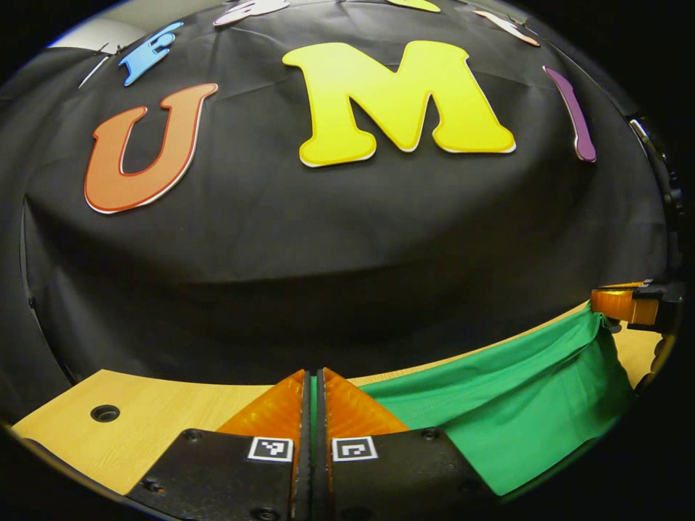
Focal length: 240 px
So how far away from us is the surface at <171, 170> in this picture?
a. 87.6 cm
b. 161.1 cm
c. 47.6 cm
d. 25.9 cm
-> d
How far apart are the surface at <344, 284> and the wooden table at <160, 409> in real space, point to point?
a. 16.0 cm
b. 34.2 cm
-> b
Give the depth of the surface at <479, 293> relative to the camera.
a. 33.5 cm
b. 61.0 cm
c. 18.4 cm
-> a
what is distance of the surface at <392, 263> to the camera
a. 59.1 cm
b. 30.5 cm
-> b
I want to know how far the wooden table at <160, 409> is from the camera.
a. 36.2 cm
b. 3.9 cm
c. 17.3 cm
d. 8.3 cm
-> c
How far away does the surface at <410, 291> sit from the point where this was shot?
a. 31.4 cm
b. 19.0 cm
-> a
